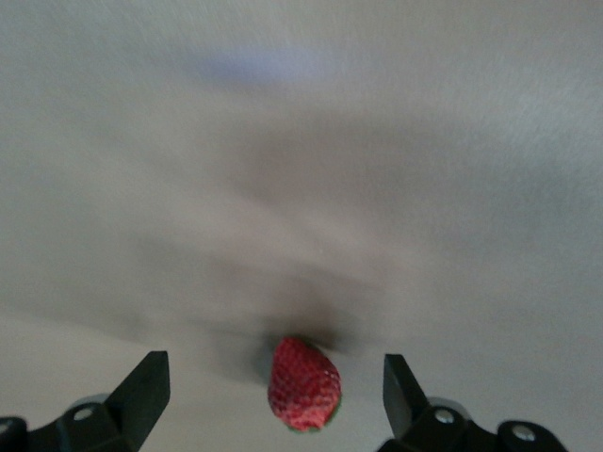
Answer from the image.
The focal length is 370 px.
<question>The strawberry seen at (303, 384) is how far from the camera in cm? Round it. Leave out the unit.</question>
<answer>15</answer>
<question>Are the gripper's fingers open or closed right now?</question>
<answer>The fingers are open, with a gap between them.</answer>
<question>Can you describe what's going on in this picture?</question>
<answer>A single red strawberry rests on a plain, pale greyish surface between two black gripper fingers. Soft, blurry shadows spread over the surface, and there is a faint bluish patch of light near the top.</answer>
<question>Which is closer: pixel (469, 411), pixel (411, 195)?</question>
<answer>pixel (411, 195)</answer>
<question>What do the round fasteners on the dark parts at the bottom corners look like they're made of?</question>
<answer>Shiny, silvery metal</answer>
